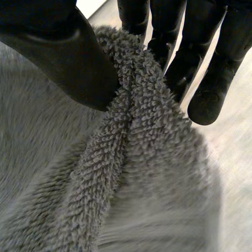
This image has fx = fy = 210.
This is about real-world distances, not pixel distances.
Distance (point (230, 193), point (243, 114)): 0.219 meters.
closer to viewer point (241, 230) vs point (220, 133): Point (241, 230).
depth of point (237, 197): 0.509 meters.
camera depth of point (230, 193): 0.517 meters.
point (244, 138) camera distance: 0.541 meters.
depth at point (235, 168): 0.529 meters.
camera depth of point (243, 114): 0.558 meters.
